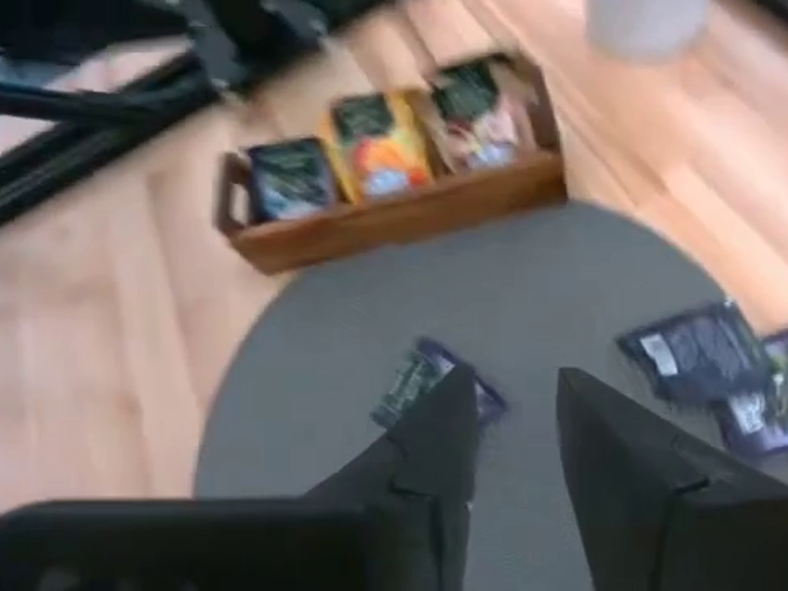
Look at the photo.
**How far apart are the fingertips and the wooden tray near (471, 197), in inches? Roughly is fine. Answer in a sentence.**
From the fingertips, the distance to the wooden tray comes to 11 inches.

